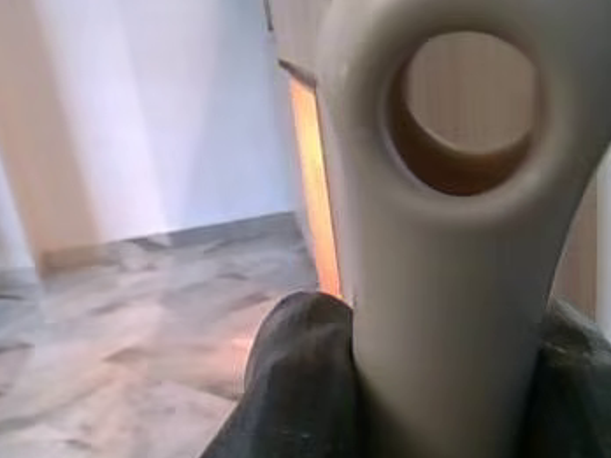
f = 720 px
depth of the point at (422, 430)
Answer in centimetres. Leave out the unit.
7.2
Distance of the point at (518, 423) from the lens? Answer in centimetres. Leave out the unit.
7.9
How far away from the viewer does the point at (517, 407) sit? Answer in centimetres. Leave out the unit.
7.7
I'm wondering how far the point at (476, 441) is from the point at (511, 300). Answer in centimetres. Leave out the unit.
1.7
Is the point at (510, 248) at less than 3 centimetres from the camera? (Y/N)
N
Quick one: depth of the point at (559, 241)? Answer in centimetres. Leave out the unit.
7.1
Let me know the depth of the point at (511, 300). Answer in centimetres. Leave out the unit.
6.9
